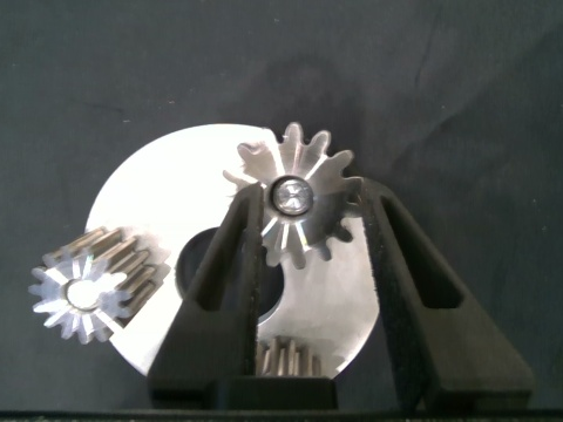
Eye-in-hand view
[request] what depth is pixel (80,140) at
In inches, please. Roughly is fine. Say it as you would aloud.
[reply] seven inches
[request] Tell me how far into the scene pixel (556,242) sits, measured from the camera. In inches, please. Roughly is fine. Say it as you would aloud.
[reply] six inches
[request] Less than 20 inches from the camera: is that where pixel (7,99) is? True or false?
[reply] true
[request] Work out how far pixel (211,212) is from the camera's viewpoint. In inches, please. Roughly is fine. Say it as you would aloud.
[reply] six inches
